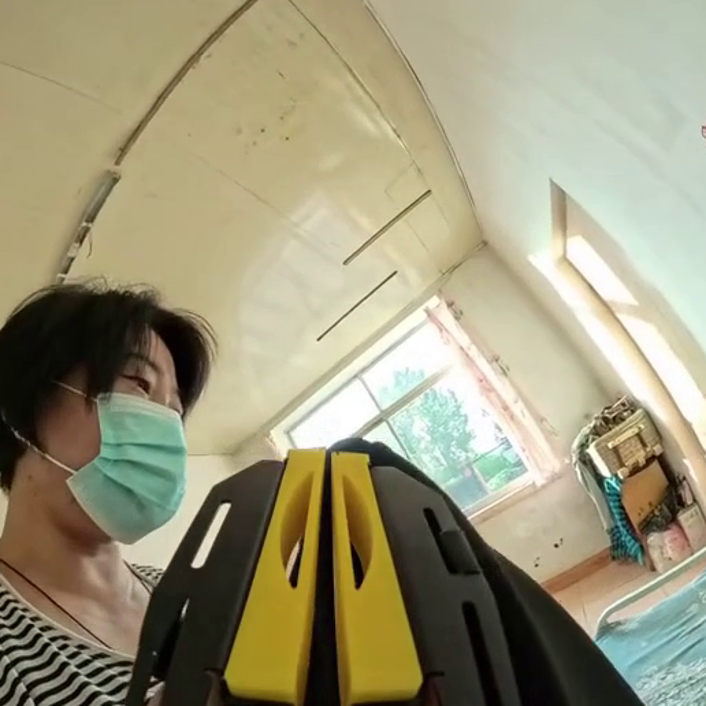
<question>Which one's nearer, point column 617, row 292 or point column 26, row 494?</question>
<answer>point column 26, row 494</answer>
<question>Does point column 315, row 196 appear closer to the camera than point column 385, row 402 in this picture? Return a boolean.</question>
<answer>true</answer>
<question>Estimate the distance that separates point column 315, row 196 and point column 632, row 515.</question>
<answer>around 8.9 ft</answer>
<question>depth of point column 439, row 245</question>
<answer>around 10.2 ft</answer>
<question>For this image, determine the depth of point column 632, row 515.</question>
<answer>around 6.5 ft</answer>
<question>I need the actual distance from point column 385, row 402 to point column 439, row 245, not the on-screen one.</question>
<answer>around 4.9 ft</answer>
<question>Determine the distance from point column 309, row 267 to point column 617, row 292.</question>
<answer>around 5.9 ft</answer>
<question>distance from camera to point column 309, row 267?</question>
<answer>around 8.4 ft</answer>
